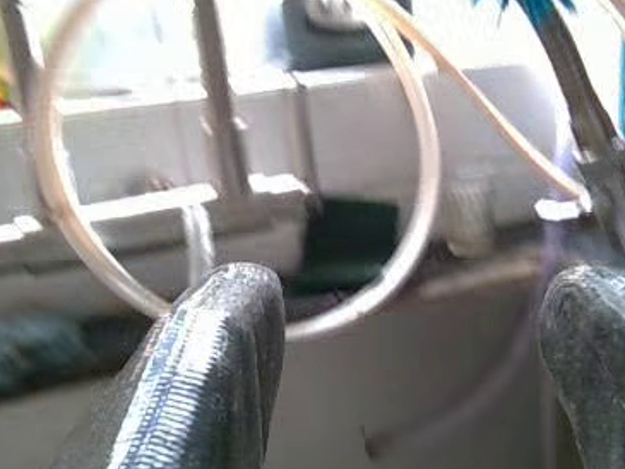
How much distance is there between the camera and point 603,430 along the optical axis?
0.261 ft

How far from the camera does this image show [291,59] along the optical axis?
48.1 centimetres

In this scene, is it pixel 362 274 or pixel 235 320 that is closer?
pixel 235 320

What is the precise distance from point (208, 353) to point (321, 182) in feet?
1.264

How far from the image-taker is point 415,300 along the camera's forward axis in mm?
431

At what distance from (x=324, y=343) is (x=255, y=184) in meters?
0.106

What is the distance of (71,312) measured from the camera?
1.326 ft

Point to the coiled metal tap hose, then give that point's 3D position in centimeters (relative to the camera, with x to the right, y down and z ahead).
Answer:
(213, 50), at (-5.4, -10.1, 38.1)

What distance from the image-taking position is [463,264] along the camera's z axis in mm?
456

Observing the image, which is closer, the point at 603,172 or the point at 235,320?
the point at 235,320

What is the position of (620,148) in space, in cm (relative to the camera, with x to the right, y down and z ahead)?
(14.0, -3.9, 30.0)

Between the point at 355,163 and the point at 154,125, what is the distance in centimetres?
12.9

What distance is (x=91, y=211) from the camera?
1.241 ft

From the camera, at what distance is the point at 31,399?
370mm

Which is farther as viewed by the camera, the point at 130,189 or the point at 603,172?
the point at 130,189

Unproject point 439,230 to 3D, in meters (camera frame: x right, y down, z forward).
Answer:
(0.088, -0.003, 0.467)

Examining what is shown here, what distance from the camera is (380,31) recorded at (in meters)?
0.465
